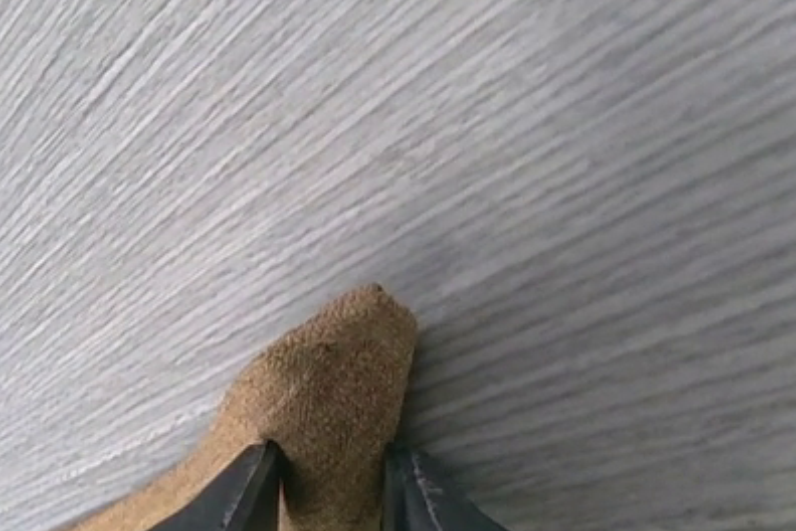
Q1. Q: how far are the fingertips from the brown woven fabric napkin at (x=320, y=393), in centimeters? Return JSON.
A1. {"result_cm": 1.8}

